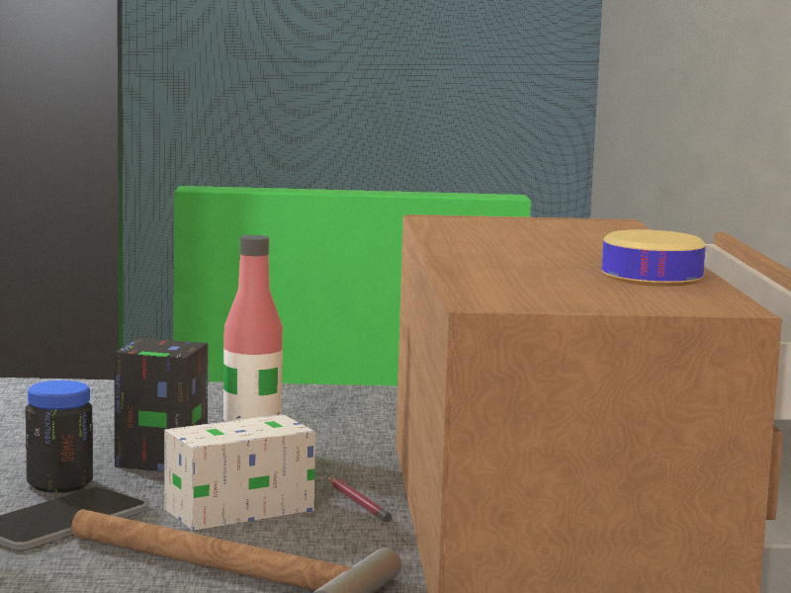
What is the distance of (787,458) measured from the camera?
5.277 ft

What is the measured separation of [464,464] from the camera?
1173 millimetres

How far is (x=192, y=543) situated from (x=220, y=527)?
104 mm

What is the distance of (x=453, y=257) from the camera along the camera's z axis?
4.561 ft

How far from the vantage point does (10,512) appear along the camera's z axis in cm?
141.5

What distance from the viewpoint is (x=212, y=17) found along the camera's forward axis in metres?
4.434

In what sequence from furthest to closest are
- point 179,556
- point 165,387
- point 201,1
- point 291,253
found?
1. point 201,1
2. point 291,253
3. point 165,387
4. point 179,556

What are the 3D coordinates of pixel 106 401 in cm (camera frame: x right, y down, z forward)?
(-33.8, 12.3, 182.6)

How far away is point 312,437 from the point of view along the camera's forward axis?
1453 mm

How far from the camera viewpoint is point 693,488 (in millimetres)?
1189

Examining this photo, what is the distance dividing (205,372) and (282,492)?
211 mm

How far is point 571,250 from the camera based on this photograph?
4.749 ft

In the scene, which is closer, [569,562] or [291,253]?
[569,562]

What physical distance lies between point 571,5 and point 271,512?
153.61 inches

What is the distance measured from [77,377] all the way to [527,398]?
169.5cm

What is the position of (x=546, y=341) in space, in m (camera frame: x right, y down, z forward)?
(0.112, 0.033, 1.158)

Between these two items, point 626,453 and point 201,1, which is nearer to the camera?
point 626,453

